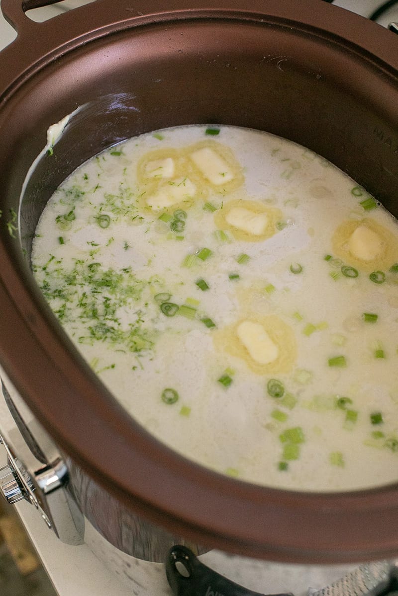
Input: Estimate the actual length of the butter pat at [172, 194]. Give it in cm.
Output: 3.2 cm.
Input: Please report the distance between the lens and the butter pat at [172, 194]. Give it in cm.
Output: 58.0 cm.
